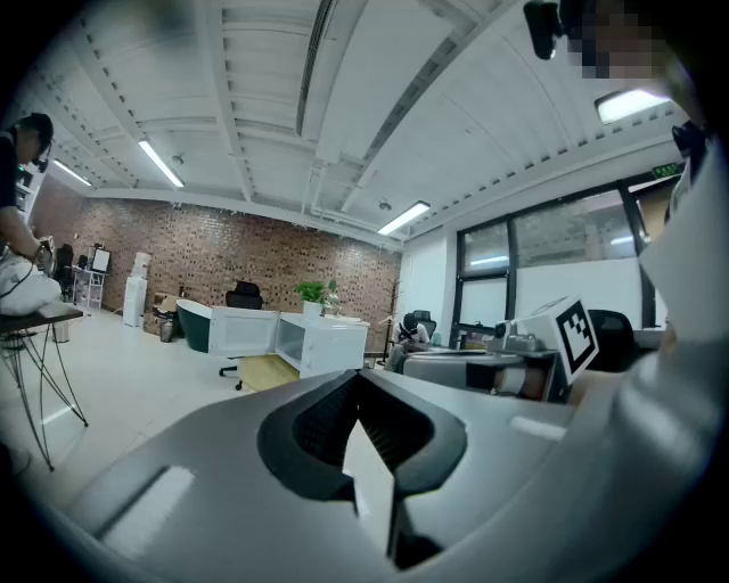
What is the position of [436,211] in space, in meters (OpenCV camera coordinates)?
(1.362, -1.390, 2.779)

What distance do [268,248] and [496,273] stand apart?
12.281 ft

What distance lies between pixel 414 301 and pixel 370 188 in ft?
7.109

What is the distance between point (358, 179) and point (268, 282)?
2300mm

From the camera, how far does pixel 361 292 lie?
352.6 centimetres

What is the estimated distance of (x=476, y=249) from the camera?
96.56 inches

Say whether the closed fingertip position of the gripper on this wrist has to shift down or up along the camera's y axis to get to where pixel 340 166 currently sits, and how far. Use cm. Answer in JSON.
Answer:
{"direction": "up", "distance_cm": 175.5}

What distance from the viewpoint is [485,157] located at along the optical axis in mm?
1437

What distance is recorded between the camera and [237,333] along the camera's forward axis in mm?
732

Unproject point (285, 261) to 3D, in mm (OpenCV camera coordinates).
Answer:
(-1380, -507, 3001)

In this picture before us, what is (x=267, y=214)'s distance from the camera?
9.520ft

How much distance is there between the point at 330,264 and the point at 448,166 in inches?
99.39

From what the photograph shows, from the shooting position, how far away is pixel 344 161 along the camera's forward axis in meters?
1.986

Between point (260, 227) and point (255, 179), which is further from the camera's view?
point (260, 227)

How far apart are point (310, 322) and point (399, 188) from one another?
8.147ft

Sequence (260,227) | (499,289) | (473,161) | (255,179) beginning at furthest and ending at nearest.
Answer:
(260,227)
(255,179)
(499,289)
(473,161)

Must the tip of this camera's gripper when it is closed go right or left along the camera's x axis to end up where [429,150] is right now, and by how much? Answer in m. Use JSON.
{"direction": "right", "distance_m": 0.788}

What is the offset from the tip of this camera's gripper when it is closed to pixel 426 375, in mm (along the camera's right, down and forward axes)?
(49, 22, 25)

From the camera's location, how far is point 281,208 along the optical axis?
9.887 feet

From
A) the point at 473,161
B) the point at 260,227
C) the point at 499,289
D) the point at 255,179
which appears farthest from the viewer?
the point at 260,227

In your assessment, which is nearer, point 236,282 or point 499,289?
point 499,289

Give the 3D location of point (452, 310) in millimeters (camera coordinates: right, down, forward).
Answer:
(1543, 360, 2669)

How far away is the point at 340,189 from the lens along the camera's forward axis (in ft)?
8.562

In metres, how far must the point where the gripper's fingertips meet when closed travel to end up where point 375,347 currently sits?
3.707

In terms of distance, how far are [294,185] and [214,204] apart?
1.661 m

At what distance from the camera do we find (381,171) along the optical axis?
2.073 metres
